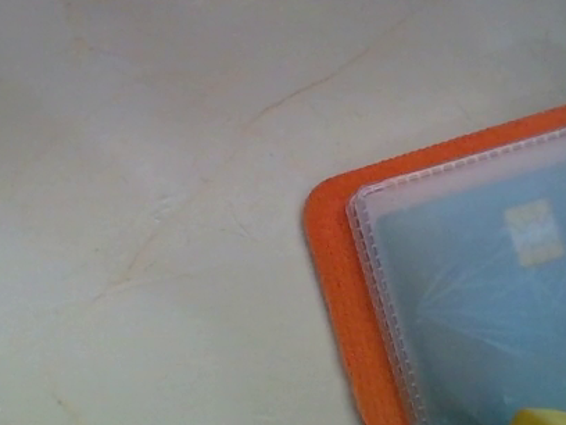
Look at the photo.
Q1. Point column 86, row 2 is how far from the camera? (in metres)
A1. 0.104m

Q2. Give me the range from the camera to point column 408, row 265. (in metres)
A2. 0.105m

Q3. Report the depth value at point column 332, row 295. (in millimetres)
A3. 103mm

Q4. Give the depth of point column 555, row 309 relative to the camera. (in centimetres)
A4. 10.7cm

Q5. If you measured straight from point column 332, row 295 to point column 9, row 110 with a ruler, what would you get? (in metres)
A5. 0.070m

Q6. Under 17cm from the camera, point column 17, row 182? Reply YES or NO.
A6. YES

